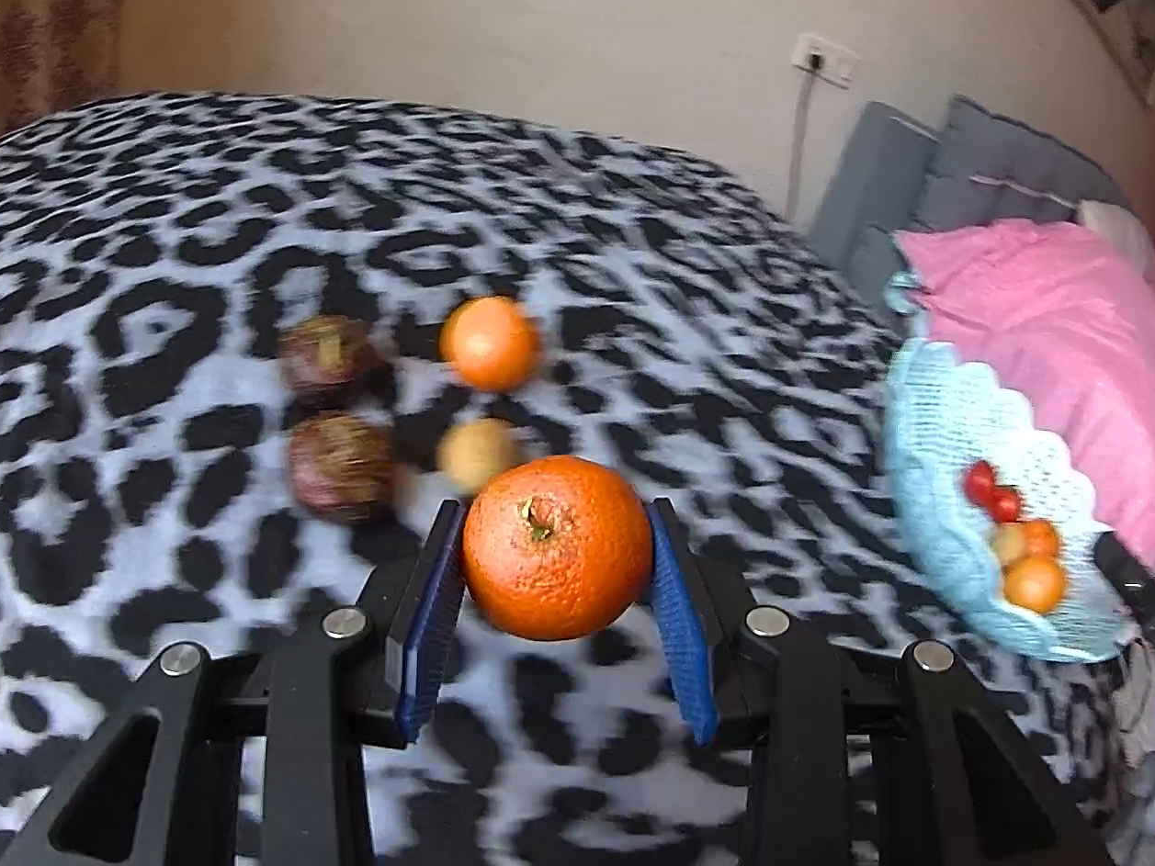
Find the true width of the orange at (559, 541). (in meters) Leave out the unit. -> 0.037
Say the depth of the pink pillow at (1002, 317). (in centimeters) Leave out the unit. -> 92.7
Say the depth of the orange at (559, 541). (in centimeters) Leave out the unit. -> 9.8
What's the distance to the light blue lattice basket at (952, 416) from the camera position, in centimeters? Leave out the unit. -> 29.9
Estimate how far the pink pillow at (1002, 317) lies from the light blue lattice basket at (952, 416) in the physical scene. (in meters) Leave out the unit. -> 0.951
